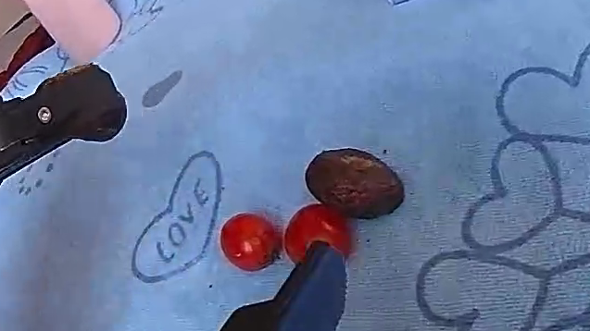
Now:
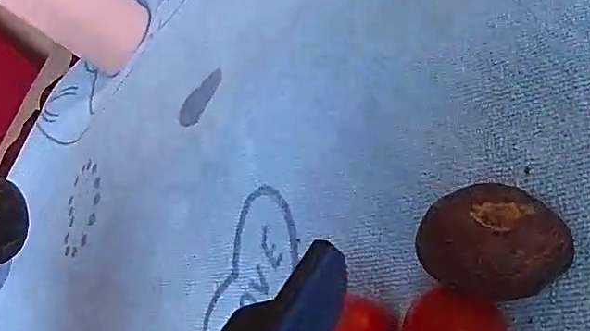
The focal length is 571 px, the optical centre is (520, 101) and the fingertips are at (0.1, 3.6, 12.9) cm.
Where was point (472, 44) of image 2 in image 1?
[365, 74]
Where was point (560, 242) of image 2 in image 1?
[395, 192]
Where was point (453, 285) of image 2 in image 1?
[321, 200]
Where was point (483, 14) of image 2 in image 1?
[377, 57]
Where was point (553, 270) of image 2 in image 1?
[387, 207]
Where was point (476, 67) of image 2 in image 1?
[364, 88]
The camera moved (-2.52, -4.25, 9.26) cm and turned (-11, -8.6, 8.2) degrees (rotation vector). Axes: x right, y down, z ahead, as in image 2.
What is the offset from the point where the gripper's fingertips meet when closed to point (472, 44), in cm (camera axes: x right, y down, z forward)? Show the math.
In image 1: (365, 74)
Lens distortion: small
Corrected for the turn = (365, 74) rotated by (11, 8.6, -8.2) degrees = (441, -19)
Parallax in y = -19 - 44 = -63 px
Pixels from centre = -19 - 101 = -120 px
Depth = (focal length * move down - pixels from centre * move ahead) / parallax = (571 * (-4.25) - (-120) * 9.26) / (-63) = (-2426.75 - (-1111.2)) / (-63) = -1315.55 / (-63) = 20.9 cm
Right of the camera = (x - centre x) * depth / focal length = (472 - 520) * 20.9 / 571 = -1.8 cm
Down from the camera = (y - centre y) * depth / focal length = (44 - 101) * 20.9 / 571 = -2.1 cm
From the fingertips = (right, down, depth) - fingertips = (-1.8, -2.1, 20.9) - (0.1, 3.6, 12.9) = (-1.9, -5.7, 8.0) cm
Between the fingers? no
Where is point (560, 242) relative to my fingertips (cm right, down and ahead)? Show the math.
In image 1: (395, 192)
Lens distortion: small
Corrected for the turn = (395, 192) rotated by (11, 8.6, -8.2) degrees = (490, 91)
Parallax in y = 91 - 242 = -151 px
Pixels from centre = 91 - 101 = -10 px
Depth = (focal length * move down - pixels from centre * move ahead) / parallax = (571 * (-4.25) - (-10) * 9.26) / (-151) = (-2426.75 - (-92.6)) / (-151) = -2334.15 / (-151) = 15.5 cm
Right of the camera = (x - centre x) * depth / focal length = (560 - 520) * 15.5 / 571 = 1.1 cm
Down from the camera = (y - centre y) * depth / focal length = (242 - 101) * 15.5 / 571 = 3.8 cm
From the fingertips = (right, down, depth) - fingertips = (1.1, 3.8, 15.5) - (0.1, 3.6, 12.9) = (1.0, 0.2, 2.6) cm
Between the fingers? no
